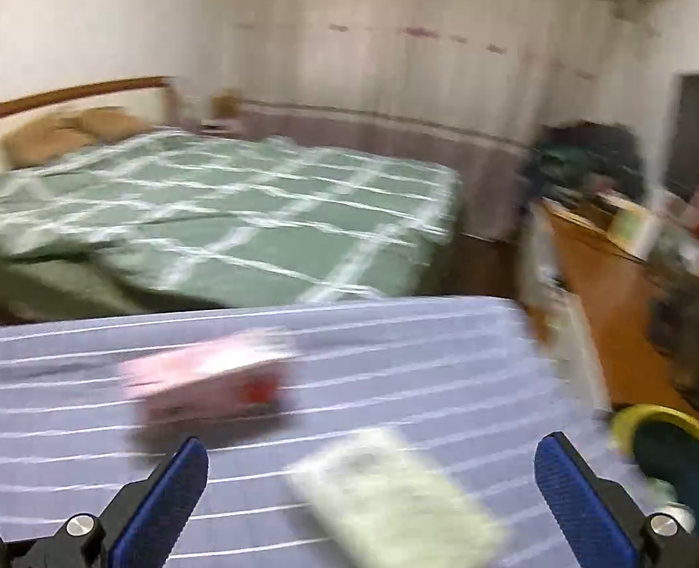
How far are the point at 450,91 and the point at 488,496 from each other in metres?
2.861

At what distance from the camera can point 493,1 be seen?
2.205m

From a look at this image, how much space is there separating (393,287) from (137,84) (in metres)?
2.508

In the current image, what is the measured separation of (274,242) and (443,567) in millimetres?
893

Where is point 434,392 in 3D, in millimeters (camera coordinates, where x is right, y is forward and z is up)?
(74, 336, -93)

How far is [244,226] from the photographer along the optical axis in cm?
108.4

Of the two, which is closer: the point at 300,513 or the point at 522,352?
the point at 300,513

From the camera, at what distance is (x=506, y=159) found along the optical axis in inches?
103.21

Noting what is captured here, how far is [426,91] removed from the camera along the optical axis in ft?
8.655

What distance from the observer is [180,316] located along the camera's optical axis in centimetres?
35.8

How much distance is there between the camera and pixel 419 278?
103.2 centimetres

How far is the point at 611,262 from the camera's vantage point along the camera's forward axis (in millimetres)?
1259

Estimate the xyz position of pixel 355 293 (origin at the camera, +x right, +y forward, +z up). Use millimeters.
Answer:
(11, 790, -18)

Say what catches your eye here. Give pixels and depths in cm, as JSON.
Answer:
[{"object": "yellow-rimmed trash bin", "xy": [692, 480], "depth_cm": 36.1}, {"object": "pink box", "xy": [212, 382], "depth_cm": 26.3}, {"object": "pale green pack", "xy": [396, 527], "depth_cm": 19.2}, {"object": "purple checked tablecloth", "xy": [40, 475], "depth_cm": 20.6}, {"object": "green-quilted bed", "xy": [212, 211], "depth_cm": 117.4}]

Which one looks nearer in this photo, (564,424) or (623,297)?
(564,424)

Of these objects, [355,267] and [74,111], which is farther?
[74,111]

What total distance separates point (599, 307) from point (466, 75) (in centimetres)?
220.6

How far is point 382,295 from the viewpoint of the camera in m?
0.821
